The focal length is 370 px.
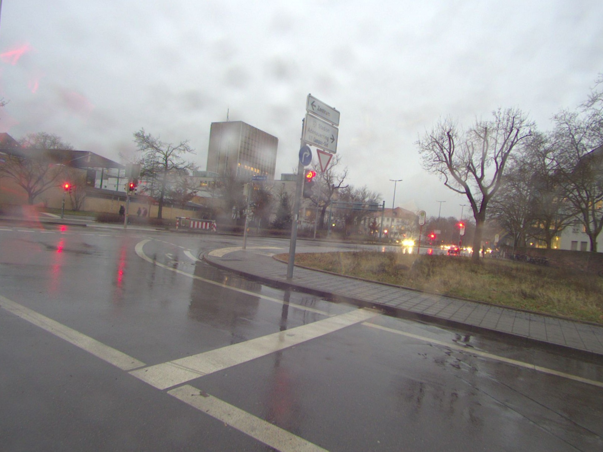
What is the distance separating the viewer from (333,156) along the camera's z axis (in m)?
11.8

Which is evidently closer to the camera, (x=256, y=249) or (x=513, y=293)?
(x=513, y=293)

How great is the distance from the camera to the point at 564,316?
917cm

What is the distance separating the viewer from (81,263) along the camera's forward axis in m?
9.70

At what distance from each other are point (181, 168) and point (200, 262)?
46623mm

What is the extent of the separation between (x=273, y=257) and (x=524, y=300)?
30.5 feet

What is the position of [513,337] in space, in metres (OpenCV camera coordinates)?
(4.14, 2.10, 7.17)

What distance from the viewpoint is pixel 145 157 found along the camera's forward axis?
54059 millimetres

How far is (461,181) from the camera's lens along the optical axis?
25.3 meters

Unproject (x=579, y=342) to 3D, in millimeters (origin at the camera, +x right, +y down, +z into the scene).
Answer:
(5355, 2156, 7056)

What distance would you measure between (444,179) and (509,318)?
69.5ft

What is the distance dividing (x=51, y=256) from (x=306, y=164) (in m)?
7.40

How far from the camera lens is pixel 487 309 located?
9357 mm

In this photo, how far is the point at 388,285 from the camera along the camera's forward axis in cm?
1150

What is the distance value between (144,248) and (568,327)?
13837 millimetres

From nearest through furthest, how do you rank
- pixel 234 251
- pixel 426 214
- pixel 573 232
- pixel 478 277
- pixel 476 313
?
pixel 476 313 → pixel 478 277 → pixel 234 251 → pixel 426 214 → pixel 573 232

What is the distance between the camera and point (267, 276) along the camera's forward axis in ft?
36.2

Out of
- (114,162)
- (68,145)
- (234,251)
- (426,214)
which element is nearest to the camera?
(234,251)

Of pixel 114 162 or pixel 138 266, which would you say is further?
pixel 114 162

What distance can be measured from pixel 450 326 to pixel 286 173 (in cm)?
627

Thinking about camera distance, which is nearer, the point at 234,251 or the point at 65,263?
the point at 65,263

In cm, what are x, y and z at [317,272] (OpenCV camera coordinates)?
(56, 154, 1272)

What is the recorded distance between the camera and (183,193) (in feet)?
149
